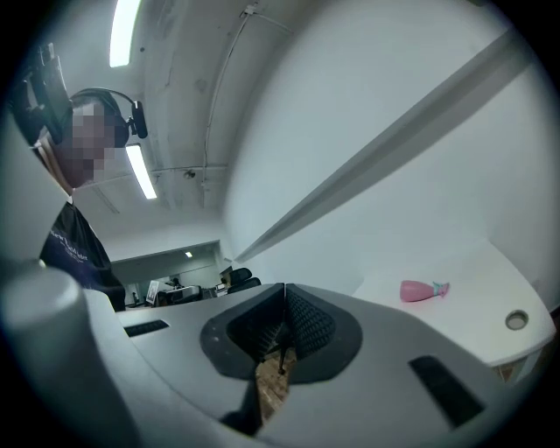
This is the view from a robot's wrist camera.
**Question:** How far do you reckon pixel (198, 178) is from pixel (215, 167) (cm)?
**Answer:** 69.4 cm

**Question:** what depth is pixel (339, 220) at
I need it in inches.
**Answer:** 36.6 in

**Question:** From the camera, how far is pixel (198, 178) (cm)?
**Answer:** 260.7 cm

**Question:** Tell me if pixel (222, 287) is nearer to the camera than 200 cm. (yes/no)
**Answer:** no

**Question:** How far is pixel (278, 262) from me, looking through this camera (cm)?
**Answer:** 172.3 cm

